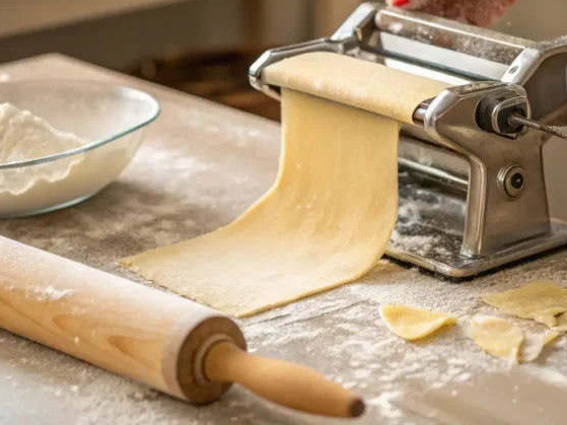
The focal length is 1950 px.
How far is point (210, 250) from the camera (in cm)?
133.0
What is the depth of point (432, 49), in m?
1.373
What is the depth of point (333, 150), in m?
1.354
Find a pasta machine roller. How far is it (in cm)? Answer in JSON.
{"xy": [468, 134], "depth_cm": 126.7}
